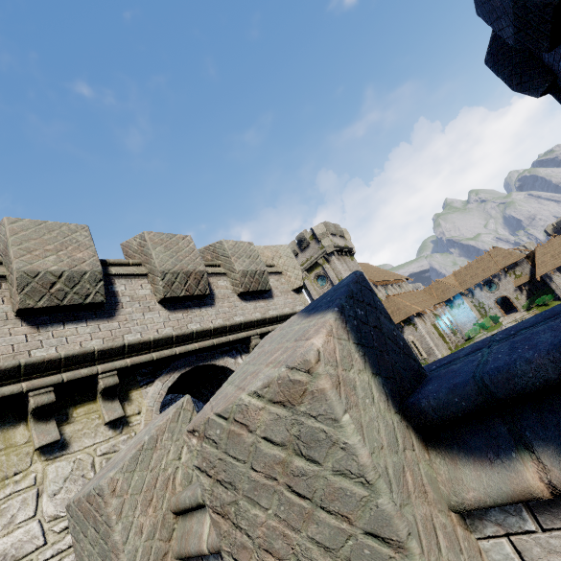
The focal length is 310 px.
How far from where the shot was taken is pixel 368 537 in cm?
133

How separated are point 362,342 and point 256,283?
791cm

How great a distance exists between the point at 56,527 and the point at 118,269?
460cm

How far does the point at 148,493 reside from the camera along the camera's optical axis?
3306 mm

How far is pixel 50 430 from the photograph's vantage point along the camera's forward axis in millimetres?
5082

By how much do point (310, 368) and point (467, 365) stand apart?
1091 millimetres

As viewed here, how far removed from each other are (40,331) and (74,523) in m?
3.20

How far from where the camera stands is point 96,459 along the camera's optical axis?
5353mm

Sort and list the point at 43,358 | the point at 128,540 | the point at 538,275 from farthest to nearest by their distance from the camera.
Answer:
the point at 538,275 > the point at 43,358 > the point at 128,540

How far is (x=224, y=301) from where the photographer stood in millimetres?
8814

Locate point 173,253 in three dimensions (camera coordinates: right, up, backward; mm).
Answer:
(-2697, 679, -7818)

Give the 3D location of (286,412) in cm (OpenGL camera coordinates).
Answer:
(3, -69, -161)

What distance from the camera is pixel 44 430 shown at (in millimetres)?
5045

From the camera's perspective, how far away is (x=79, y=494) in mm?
3642

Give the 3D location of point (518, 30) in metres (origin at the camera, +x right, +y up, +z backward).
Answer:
(4.41, 4.63, -5.52)

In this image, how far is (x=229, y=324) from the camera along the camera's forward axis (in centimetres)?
836

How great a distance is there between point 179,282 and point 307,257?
3093 centimetres

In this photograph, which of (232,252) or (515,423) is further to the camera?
(232,252)

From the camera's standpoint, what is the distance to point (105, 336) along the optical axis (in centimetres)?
614

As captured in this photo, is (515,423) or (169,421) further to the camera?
(169,421)

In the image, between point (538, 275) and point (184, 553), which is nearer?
point (184, 553)

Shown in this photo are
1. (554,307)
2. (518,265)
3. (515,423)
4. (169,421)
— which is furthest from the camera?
(518,265)

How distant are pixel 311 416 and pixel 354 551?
60 cm
